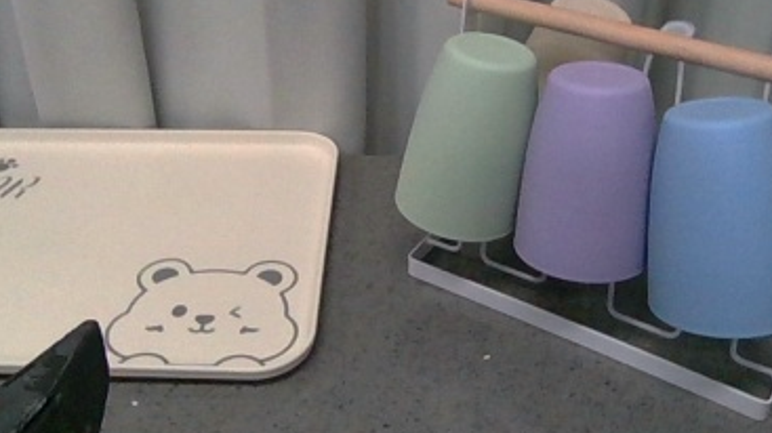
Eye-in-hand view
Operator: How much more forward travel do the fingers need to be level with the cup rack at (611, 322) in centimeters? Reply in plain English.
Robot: Around 30.1 cm to go.
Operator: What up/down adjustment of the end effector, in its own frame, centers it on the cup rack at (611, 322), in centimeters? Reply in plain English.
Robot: It's 26.2 cm down.
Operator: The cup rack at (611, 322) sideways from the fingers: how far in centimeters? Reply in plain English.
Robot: Best guess: 13.4 cm right.
